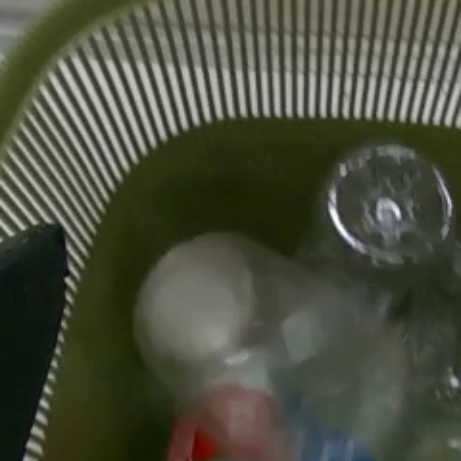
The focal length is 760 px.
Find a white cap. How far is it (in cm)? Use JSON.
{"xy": [196, 296], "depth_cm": 34.8}
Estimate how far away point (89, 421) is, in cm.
30.7
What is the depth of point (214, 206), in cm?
38.0
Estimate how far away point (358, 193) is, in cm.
35.9
